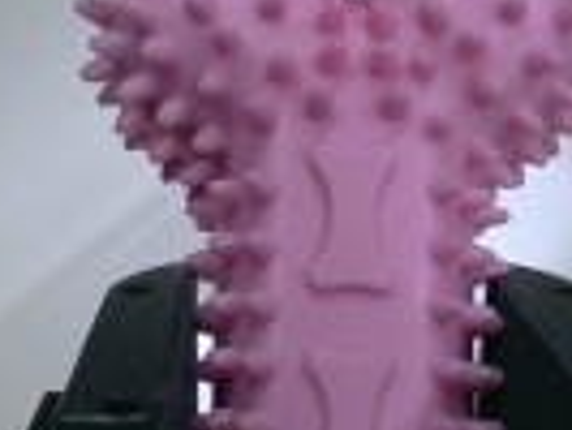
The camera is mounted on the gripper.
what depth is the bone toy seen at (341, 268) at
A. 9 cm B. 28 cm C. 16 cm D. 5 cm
A. 9 cm
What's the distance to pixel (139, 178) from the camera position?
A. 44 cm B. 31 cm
B. 31 cm
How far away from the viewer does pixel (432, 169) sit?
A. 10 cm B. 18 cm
A. 10 cm
